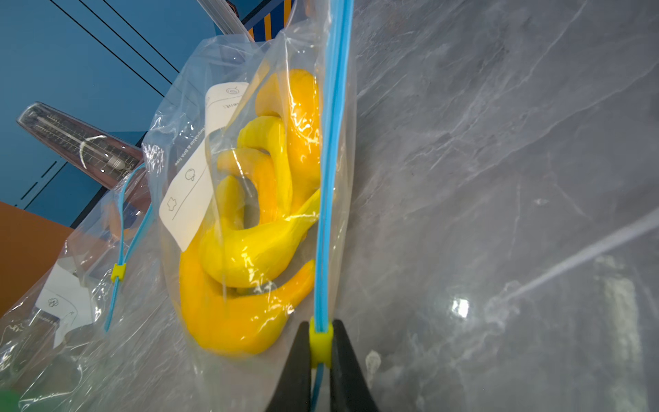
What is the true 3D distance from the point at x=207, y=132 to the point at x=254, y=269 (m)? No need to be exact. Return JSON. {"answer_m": 0.11}
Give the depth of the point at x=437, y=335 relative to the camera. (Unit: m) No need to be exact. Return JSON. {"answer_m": 0.10}
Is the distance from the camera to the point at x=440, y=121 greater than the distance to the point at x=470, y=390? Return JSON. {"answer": true}
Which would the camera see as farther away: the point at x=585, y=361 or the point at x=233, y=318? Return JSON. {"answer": "point at x=233, y=318"}
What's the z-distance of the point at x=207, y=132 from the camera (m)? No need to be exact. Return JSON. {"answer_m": 0.17}
